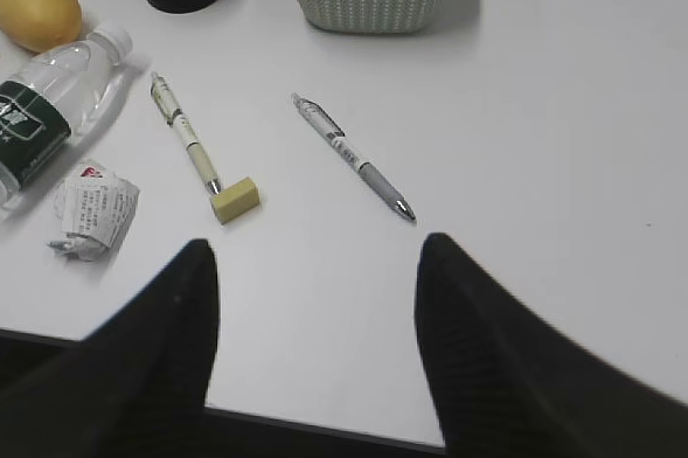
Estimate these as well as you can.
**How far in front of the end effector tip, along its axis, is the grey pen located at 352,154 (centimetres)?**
28.2cm

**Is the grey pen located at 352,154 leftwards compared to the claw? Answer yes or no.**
no

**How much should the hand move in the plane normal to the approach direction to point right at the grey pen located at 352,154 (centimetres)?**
2.9cm to the right, then 9.5cm down

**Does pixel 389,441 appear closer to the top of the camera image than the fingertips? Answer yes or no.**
no

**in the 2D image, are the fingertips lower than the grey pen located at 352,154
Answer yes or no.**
yes

